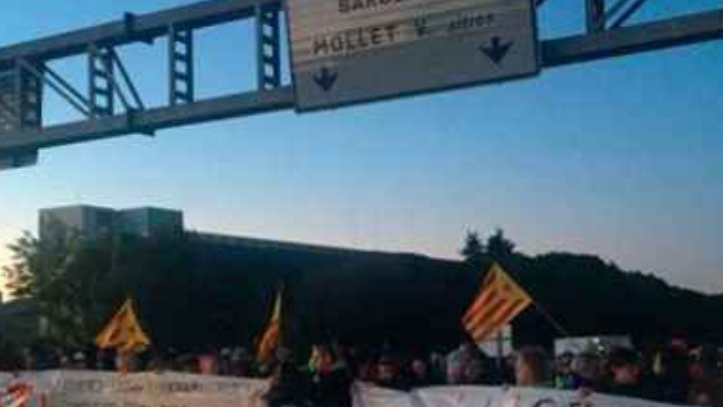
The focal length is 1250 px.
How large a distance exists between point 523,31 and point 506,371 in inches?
134

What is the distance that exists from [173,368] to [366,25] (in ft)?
13.7

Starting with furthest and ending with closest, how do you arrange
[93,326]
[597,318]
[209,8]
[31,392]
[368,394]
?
[597,318]
[93,326]
[209,8]
[31,392]
[368,394]

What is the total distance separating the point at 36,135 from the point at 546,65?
747 cm

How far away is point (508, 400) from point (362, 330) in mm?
45859

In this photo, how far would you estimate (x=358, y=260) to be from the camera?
58.6 m

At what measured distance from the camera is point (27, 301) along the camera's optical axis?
33286 mm

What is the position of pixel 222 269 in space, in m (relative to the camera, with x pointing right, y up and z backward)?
(-4.86, -2.32, -43.71)

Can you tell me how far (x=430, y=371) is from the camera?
42.3 ft

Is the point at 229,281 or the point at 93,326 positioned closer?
the point at 93,326

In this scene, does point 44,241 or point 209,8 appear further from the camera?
point 44,241

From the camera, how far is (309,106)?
13.9 m

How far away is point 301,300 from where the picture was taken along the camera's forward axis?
51.9 meters

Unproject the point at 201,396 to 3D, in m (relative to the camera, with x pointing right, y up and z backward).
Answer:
(-1.45, -1.75, -11.32)

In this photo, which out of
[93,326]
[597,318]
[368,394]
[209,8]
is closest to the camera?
[368,394]

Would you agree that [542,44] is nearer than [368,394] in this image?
No

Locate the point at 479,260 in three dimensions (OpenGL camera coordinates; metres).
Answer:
(6.51, -3.13, -68.78)

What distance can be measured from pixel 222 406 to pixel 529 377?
3.24 metres

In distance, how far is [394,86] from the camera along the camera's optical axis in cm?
1326

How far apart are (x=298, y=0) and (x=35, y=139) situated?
496 centimetres

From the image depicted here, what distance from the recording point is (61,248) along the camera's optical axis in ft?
109

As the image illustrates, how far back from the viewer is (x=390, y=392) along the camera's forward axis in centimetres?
1019

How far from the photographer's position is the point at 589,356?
967cm
